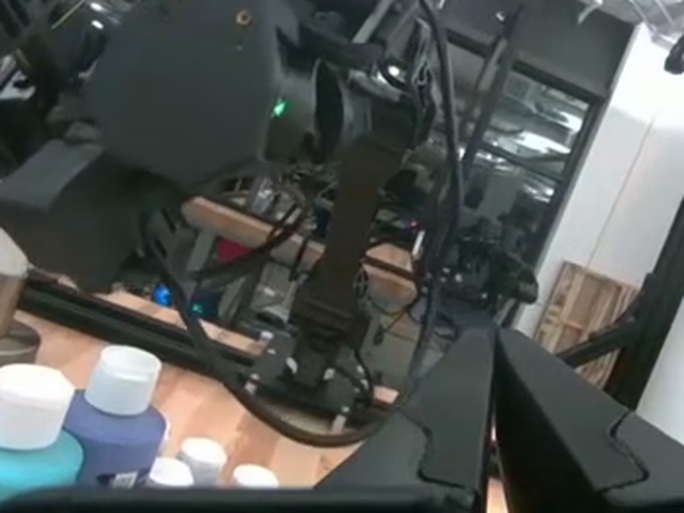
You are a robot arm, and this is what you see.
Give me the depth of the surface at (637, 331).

71.8cm.

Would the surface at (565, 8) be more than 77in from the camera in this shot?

Yes.

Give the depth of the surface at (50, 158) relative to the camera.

28.2cm.

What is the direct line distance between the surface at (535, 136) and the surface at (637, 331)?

385.5cm.

